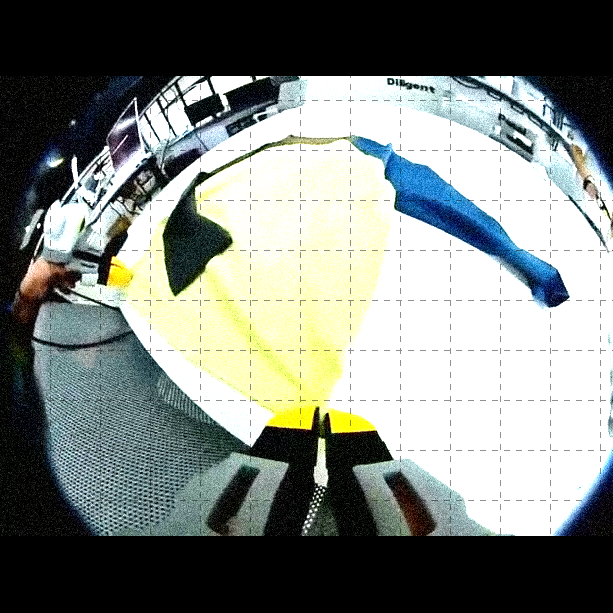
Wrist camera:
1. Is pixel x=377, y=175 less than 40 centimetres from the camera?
Yes
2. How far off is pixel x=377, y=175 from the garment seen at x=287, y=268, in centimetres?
16.2 centimetres
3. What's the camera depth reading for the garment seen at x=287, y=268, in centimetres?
15.8 centimetres
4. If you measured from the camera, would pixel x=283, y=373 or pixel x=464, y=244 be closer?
Pixel x=283, y=373
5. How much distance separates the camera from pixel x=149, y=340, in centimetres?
15.9 centimetres
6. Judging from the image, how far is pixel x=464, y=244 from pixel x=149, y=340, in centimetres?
33.8 centimetres
